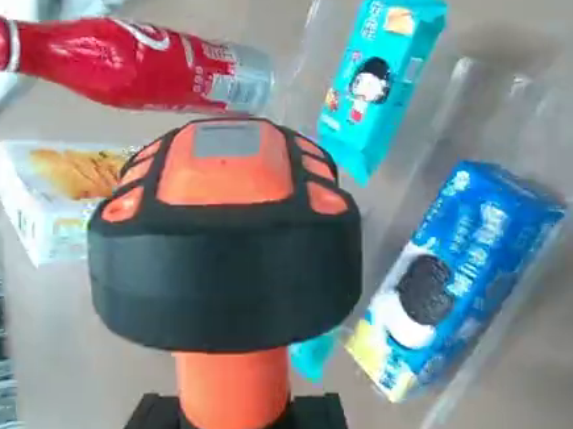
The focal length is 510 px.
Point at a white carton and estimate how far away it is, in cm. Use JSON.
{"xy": [65, 192], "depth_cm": 30.8}
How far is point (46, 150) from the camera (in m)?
0.346
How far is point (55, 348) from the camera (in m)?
1.232
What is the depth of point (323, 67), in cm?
37.2
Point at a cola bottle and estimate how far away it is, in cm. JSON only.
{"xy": [112, 58], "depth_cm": 28.7}
